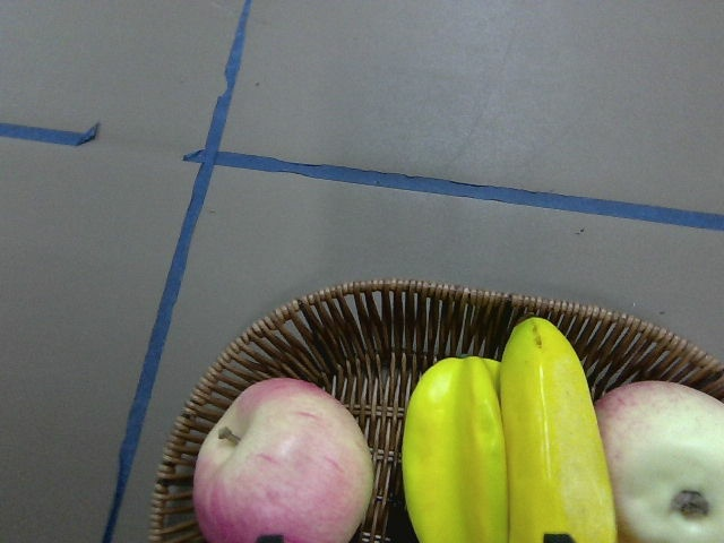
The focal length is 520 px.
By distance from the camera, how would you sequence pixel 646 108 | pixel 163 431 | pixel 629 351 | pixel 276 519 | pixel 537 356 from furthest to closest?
pixel 646 108
pixel 163 431
pixel 629 351
pixel 537 356
pixel 276 519

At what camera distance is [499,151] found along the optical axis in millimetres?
334

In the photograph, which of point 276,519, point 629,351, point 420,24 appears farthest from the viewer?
point 420,24

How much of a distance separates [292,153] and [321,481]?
21.2 cm

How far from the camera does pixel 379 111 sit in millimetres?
348

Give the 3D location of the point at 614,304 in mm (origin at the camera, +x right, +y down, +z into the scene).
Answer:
(147, 21, 306)

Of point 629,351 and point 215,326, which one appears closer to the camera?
point 629,351

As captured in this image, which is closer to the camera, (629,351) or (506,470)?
(506,470)

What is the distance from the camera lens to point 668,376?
0.27 m

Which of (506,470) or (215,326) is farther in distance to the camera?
(215,326)

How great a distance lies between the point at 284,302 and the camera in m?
0.32

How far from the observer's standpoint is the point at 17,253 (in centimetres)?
34.3

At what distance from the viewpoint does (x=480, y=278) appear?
31.5 cm

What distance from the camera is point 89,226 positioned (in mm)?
344

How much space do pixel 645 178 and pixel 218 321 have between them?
0.910ft

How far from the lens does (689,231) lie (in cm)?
31.3

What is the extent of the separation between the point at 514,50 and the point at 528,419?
9.88 inches

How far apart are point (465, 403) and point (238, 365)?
0.397 ft

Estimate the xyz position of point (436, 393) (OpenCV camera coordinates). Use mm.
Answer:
(34, 58, 245)

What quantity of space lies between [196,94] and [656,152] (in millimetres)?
305

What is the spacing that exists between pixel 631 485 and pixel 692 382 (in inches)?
3.10

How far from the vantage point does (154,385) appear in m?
0.32

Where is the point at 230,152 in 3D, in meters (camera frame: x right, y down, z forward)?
(-0.089, -0.078, 0.349)
